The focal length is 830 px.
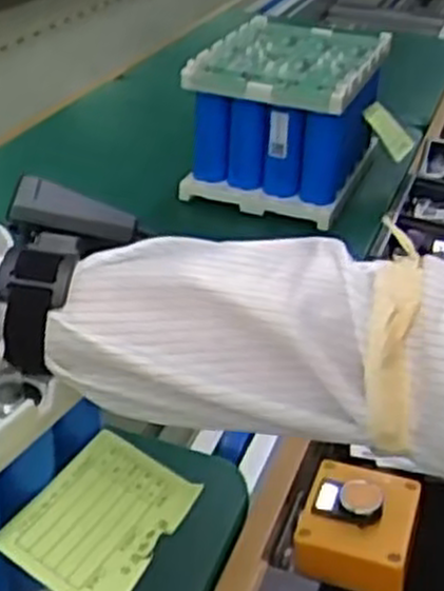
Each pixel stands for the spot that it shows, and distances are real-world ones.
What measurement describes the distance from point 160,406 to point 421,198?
57.7 cm

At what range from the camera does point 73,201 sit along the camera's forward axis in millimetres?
452

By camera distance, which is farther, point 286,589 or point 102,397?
point 286,589

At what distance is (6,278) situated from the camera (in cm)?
41.1

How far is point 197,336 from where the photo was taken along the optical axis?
400 mm

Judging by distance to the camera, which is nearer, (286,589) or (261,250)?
(261,250)

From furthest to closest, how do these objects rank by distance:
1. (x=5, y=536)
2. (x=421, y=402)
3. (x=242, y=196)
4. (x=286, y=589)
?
(x=242, y=196)
(x=286, y=589)
(x=5, y=536)
(x=421, y=402)

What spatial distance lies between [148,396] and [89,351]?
3.6 cm

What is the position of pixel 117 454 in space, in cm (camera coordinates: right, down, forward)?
(-5.8, 8.7, 47.1)

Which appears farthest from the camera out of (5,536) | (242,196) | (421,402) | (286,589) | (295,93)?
(242,196)

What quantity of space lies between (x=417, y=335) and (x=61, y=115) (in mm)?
828

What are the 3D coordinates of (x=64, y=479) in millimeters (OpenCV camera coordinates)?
(-83, 97, 455)

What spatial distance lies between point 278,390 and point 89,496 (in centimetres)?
12.7

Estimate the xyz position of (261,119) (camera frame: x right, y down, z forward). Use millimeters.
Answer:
(40, -182, 849)

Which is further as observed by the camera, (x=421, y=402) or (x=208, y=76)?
(x=208, y=76)

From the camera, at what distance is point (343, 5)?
2.088 metres

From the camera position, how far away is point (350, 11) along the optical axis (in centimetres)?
211.4

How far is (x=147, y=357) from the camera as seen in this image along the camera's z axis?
404 millimetres

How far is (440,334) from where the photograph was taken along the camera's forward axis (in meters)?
0.365

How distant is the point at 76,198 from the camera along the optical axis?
452 millimetres

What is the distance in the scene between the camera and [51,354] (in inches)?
16.16

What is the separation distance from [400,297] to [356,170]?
1.982ft

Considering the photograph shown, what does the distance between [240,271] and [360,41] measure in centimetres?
65.8
